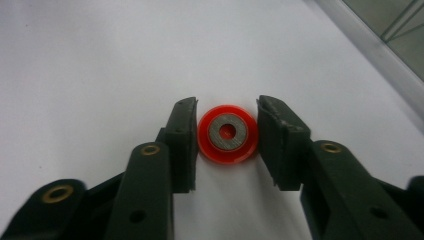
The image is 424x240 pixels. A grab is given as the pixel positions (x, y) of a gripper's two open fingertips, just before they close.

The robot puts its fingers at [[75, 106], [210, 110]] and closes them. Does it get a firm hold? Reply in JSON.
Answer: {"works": false, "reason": "misses"}

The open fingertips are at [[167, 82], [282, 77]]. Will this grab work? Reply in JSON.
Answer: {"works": false, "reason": "misses"}

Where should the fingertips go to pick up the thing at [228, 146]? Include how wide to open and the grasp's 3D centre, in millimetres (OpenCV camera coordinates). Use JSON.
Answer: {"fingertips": [[157, 141], [296, 123]], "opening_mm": 68, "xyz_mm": [7, 6, 107]}

